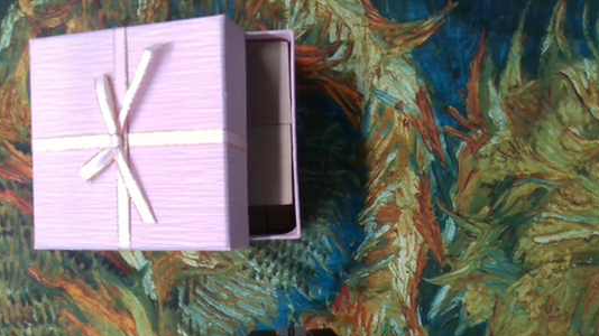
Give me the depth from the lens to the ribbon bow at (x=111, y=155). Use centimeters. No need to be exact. ~34 cm
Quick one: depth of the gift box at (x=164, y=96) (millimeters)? ~333 mm
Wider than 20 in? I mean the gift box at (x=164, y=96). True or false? false
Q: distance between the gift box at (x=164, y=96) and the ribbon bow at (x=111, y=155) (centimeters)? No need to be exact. ~5 cm
